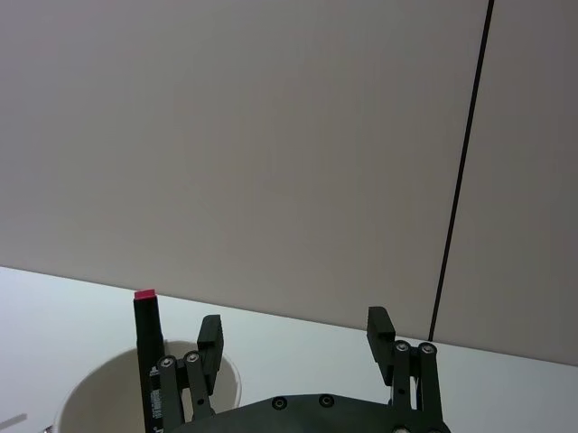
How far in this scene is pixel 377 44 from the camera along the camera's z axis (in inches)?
11.92

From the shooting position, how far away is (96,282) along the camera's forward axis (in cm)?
51.7

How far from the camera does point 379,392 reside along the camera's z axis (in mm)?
330

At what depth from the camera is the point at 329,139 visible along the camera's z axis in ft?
1.139

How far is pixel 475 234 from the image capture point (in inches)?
13.59

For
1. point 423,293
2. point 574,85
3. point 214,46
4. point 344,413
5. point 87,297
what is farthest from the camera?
point 87,297

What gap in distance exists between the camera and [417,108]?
31.5 centimetres

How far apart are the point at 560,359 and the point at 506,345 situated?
52mm

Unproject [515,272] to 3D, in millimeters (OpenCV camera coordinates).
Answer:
(227, 56, 350)

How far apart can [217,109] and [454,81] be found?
0.736 ft

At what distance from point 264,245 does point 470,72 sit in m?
0.266

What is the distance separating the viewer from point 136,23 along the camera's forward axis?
1.157ft

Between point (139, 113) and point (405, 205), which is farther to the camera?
point (139, 113)

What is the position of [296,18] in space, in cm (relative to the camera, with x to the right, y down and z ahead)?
(0.9, -17.5, 31.2)

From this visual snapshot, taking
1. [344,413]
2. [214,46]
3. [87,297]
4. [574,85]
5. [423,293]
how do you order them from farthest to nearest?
[87,297]
[423,293]
[214,46]
[574,85]
[344,413]

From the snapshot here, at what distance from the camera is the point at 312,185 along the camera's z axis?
372 millimetres

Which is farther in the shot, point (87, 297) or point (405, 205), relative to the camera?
point (87, 297)

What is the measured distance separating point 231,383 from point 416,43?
29.3cm

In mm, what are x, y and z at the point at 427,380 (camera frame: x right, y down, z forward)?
(51, 59, 128)

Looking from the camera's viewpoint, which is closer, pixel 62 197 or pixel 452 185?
pixel 452 185

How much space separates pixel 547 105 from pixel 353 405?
30.5cm

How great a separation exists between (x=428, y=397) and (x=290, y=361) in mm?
263

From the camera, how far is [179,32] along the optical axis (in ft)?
1.132
